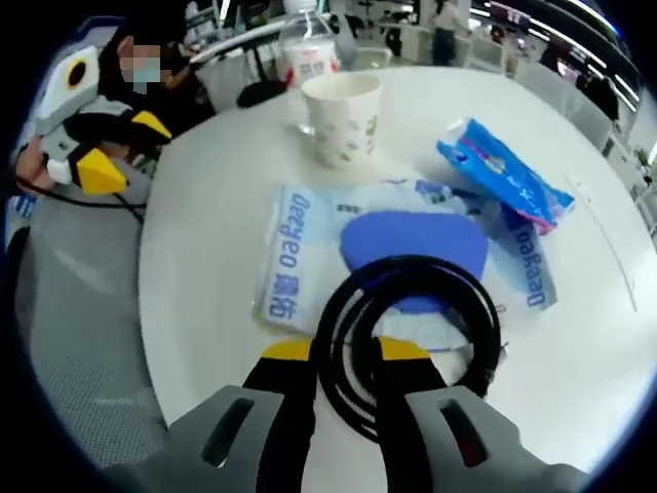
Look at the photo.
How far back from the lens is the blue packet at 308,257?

14.4 centimetres or so.

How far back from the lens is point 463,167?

15.2 centimetres or so.

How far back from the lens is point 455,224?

14.8 centimetres or so.

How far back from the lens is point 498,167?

15.3 centimetres or so.

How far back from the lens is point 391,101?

28.3 centimetres or so.

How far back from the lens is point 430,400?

5.0 centimetres or so.

